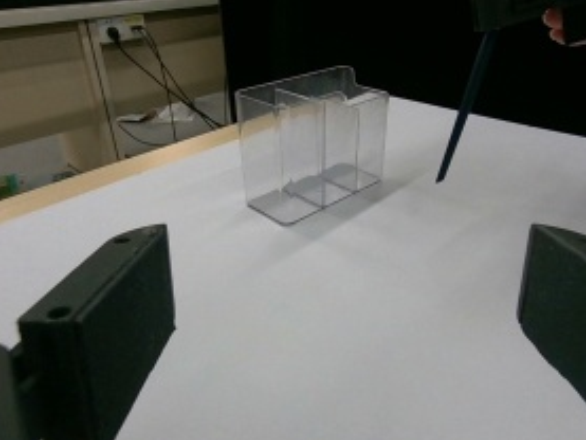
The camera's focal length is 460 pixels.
Farther one, point (92,92) or point (111,354)? -> point (92,92)
hey which is further back, point (280,127) or point (159,123) -> point (159,123)
How far back from the lens is point (189,379) (centimetres)? -> 24.7 cm
Of point (265,225) and point (26,373), which lies nearer to the camera? -> point (26,373)
If you stretched a string from point (111,354) straight to point (265,225), how long would it be (centimetres)? -> 31.1 cm
